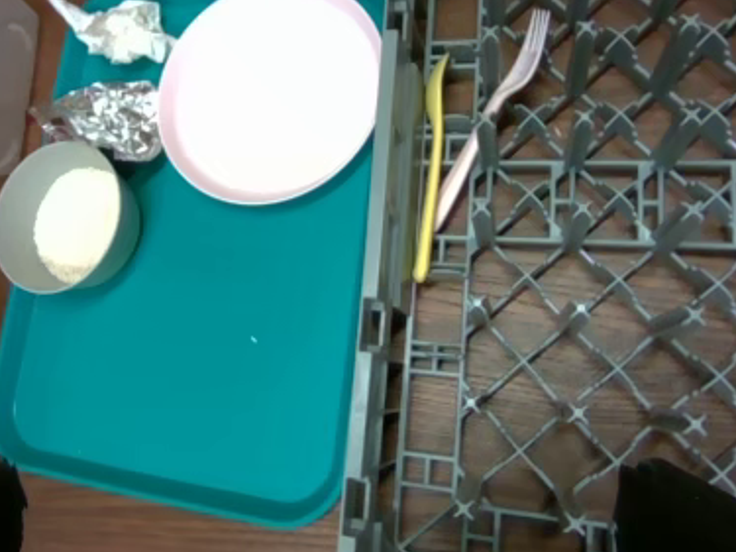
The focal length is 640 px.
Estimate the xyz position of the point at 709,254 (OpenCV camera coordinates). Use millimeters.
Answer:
(207, -14, 403)

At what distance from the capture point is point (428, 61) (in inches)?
17.60

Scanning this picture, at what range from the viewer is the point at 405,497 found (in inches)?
16.31

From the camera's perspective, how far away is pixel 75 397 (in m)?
0.486

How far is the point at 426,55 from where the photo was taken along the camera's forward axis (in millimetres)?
447

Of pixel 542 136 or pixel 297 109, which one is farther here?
pixel 297 109

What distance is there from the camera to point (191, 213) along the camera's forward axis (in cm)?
49.2

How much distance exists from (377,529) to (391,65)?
267 mm

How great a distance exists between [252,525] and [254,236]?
206 mm

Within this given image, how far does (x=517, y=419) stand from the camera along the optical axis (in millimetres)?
412

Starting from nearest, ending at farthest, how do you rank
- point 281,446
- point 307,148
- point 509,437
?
point 509,437 → point 281,446 → point 307,148

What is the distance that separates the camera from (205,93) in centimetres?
50.2

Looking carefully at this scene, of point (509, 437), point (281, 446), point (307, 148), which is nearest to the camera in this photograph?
point (509, 437)

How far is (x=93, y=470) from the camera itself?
46.9cm

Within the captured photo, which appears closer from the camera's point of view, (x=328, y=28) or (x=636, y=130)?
(x=636, y=130)

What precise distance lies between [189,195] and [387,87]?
204 millimetres

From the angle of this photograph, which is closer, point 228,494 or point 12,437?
point 228,494

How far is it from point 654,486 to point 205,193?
447 millimetres

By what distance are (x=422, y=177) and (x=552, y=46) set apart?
5.20 inches

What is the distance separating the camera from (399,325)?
42.7 cm

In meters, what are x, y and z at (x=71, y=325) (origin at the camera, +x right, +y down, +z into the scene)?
(-0.240, 0.040, 0.499)

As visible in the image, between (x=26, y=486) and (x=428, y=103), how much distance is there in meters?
0.423

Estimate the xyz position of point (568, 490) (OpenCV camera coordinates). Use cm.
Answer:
(11.9, 12.8, 39.4)
